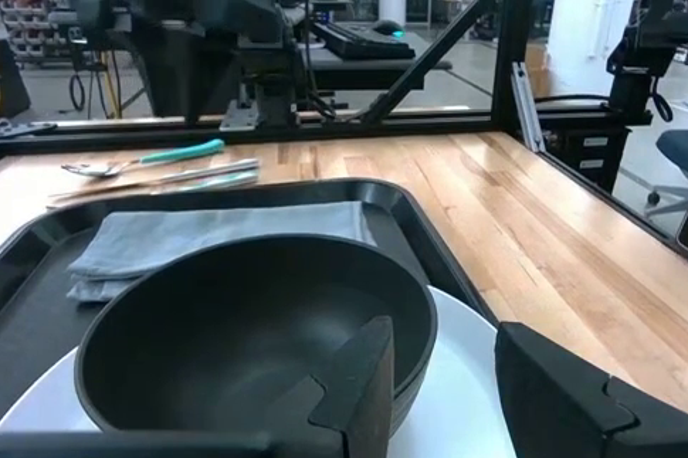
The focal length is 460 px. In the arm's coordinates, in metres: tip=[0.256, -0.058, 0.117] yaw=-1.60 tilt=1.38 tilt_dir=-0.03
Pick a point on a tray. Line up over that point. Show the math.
Tray: at (17, 325)
Where the gripper would land: below the image
Error right in the image ≈ -0.291 m
Error up in the image ≈ 0.173 m
Image right, in the arm's axes = (cos(yaw), sin(yaw)) = (cos(-1.60), sin(-1.60)) = (-0.029, -1.000)
Image up, in the arm's axes = (-sin(yaw), cos(yaw)) = (1.000, -0.029)
Move = error right × image right + error up × image up = -0.291 × (-0.029, -1.000) + 0.173 × (1.000, -0.029) = (0.181, 0.286) m
Goal = tip + move = (0.256, -0.058) + (0.181, 0.286) = (0.437, 0.228) m
Length of the move = √(0.181² + 0.286²) = 0.338 m
Lined up before the move (within 0.02 m)? 0.338 ≥ 0.02, so no
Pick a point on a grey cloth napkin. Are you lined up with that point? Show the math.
Grey cloth napkin: at (142, 238)
Where the gripper would land: below the image
Error right in the image ≈ -0.242 m
Error up in the image ≈ 0.270 m
Image right, in the arm's axes = (cos(yaw), sin(yaw)) = (cos(-1.60), sin(-1.60)) = (-0.029, -1.000)
Image up, in the arm's axes = (-sin(yaw), cos(yaw)) = (1.000, -0.029)
Move = error right × image right + error up × image up = -0.242 × (-0.029, -1.000) + 0.270 × (1.000, -0.029) = (0.277, 0.234) m
Goal = tip + move = (0.256, -0.058) + (0.277, 0.234) = (0.533, 0.176) m
Length of the move = √(0.277² + 0.234²) = 0.363 m
Lined up (within 0.02 m)? 0.363 ≥ 0.02, so no
